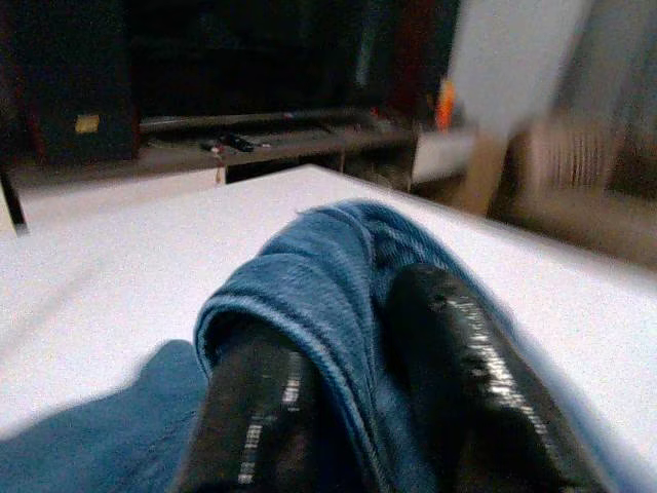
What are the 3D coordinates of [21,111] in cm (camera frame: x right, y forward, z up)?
(-71.0, 96.0, 30.2)

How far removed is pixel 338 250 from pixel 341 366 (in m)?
0.035

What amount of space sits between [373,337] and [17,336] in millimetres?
401

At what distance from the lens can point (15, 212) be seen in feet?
3.208

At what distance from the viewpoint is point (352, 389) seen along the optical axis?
0.066 meters

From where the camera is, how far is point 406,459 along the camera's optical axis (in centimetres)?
6.9

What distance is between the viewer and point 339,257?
9.2cm

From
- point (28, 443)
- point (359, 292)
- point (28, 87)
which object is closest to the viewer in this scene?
point (359, 292)

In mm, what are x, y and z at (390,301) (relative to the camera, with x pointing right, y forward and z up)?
(14, 91, -13)

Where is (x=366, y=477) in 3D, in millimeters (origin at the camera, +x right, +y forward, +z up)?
(6, 67, -38)

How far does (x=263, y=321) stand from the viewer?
0.215 ft

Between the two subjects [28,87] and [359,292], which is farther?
[28,87]

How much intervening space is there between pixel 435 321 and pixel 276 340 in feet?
0.091

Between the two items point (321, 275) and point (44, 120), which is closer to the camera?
point (321, 275)

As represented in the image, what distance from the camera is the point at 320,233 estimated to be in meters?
0.100

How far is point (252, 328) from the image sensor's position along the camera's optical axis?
0.066 metres

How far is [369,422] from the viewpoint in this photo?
6.9 cm

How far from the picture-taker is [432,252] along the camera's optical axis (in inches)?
4.72

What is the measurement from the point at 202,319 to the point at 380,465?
3.9 cm

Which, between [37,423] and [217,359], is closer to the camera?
[217,359]

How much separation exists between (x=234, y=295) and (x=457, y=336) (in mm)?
37

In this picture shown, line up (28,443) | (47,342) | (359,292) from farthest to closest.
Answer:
1. (47,342)
2. (28,443)
3. (359,292)

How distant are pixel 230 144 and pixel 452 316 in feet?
4.344
